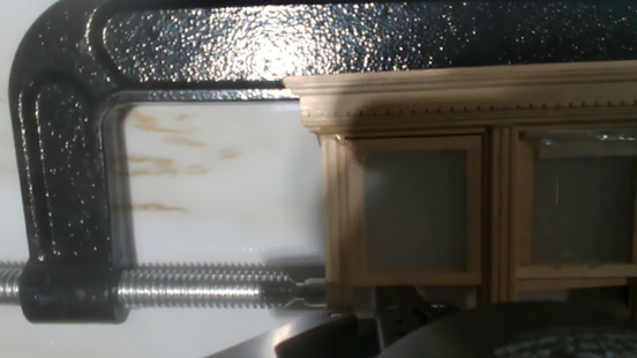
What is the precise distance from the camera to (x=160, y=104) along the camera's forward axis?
0.708 feet

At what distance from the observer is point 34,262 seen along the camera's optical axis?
212 millimetres

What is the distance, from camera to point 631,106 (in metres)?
0.186

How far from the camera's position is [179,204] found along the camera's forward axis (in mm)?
226

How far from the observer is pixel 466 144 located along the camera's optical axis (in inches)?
7.85

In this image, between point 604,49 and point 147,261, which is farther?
point 147,261

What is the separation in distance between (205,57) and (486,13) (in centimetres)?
10.8

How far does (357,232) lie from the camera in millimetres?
208

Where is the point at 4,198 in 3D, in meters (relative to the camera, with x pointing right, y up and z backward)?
(-0.136, -0.008, -0.224)

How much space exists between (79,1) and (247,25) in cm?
6.3

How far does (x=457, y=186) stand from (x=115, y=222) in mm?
141

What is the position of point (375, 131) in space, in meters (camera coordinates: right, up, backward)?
(0.021, 0.018, -0.194)

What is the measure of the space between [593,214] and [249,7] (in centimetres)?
15.4

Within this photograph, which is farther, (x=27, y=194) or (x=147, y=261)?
(x=147, y=261)

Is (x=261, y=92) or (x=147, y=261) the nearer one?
(x=261, y=92)

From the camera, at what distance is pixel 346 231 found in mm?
206

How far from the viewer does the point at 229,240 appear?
0.229m

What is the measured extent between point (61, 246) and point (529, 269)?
18.7cm

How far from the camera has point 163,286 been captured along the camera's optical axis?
0.704 ft

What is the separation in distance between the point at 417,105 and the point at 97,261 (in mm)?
141

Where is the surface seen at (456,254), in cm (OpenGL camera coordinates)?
(5.6, -3.1, -21.3)
